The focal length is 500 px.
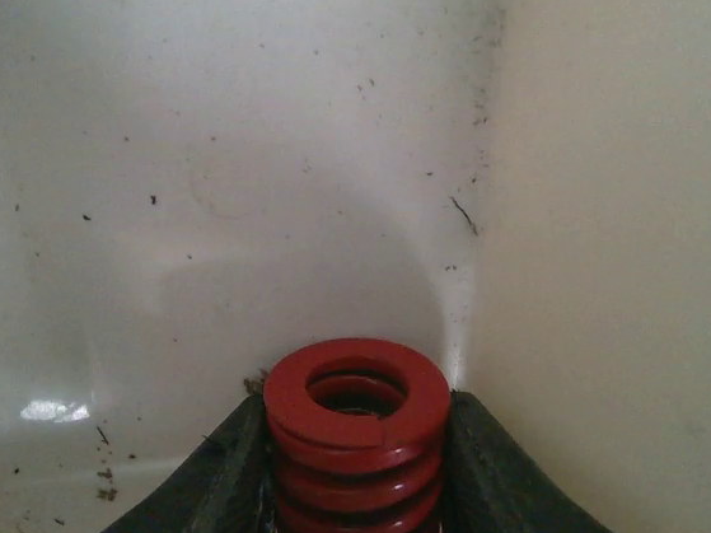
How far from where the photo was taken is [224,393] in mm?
95

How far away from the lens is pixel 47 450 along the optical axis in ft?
0.305

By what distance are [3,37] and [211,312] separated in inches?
2.04

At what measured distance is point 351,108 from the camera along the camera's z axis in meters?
0.086

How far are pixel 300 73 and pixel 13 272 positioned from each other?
2.24 inches

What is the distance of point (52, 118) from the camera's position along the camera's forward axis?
7.5 cm

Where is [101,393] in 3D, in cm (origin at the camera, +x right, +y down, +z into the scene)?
(-4.7, 2.3, 9.1)

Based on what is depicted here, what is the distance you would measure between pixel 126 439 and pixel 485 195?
0.084 meters

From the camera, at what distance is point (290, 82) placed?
0.267 feet

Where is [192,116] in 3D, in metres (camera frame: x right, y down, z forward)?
(-0.026, -0.024, 0.078)

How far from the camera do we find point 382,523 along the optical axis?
0.077 m

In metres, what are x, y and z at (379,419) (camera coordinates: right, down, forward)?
(0.004, 0.024, 0.079)

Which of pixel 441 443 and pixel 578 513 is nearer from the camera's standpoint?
pixel 578 513

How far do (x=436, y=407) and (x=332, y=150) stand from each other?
1.86 inches

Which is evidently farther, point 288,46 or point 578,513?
point 288,46

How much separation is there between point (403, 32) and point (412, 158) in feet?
0.070

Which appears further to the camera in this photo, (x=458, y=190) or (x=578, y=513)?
(x=458, y=190)

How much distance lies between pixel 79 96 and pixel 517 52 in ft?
0.234

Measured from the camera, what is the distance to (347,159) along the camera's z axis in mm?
88

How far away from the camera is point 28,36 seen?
74mm

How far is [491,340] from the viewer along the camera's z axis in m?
0.099
